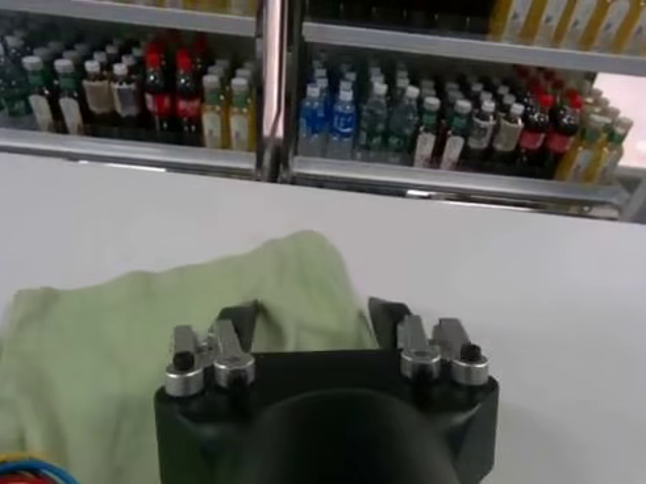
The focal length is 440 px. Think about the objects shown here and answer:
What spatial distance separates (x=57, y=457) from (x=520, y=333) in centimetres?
21.2

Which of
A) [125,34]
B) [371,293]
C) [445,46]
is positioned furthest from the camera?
[125,34]

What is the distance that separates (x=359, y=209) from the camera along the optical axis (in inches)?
11.34

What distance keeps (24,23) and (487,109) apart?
1136 mm

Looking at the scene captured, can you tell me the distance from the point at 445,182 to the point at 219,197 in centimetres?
81.1

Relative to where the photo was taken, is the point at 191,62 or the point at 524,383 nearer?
the point at 524,383

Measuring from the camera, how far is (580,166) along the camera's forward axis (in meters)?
1.139

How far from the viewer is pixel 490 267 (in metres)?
0.263

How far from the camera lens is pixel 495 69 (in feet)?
3.958

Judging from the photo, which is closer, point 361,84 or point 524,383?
point 524,383

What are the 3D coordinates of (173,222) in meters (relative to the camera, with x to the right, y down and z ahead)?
(-0.086, -0.011, 0.252)

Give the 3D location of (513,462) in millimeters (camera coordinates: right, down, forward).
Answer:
(77, 89, 174)

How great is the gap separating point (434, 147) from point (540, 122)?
26.8 centimetres

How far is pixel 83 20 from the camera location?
106.4cm

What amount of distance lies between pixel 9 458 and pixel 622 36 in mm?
1252

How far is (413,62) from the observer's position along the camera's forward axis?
119.6cm

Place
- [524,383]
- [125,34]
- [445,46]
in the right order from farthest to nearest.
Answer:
1. [125,34]
2. [445,46]
3. [524,383]

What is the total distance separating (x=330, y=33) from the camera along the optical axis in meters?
0.898

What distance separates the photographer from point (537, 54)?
3.150 ft

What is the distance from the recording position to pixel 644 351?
228 millimetres

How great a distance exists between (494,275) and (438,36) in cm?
80.4

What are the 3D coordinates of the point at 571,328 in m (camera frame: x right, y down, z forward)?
(0.135, 0.047, 0.234)

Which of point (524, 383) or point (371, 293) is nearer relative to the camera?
point (524, 383)
